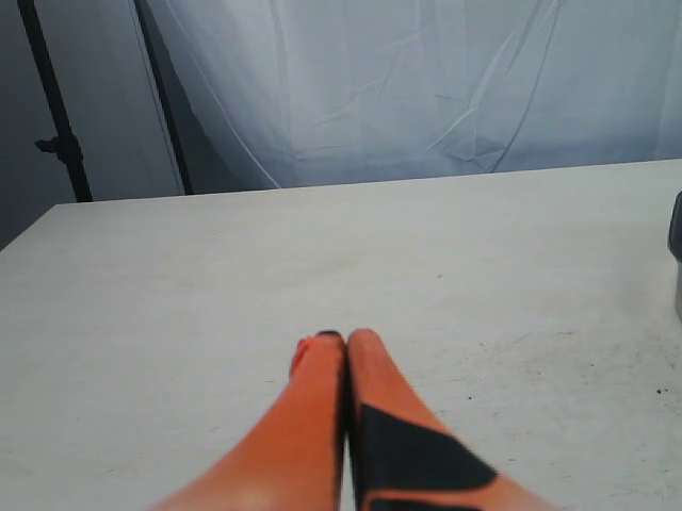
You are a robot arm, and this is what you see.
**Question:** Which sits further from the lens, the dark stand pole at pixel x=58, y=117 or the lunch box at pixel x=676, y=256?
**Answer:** dark stand pole

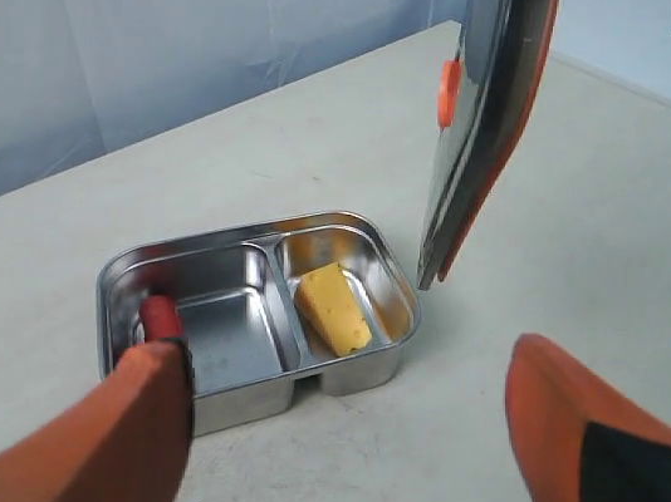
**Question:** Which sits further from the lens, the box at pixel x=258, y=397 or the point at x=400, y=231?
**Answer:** point at x=400, y=231

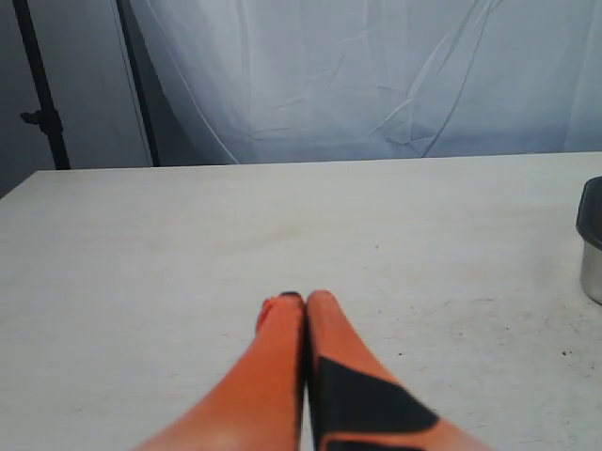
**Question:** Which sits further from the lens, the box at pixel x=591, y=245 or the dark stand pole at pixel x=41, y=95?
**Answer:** dark stand pole

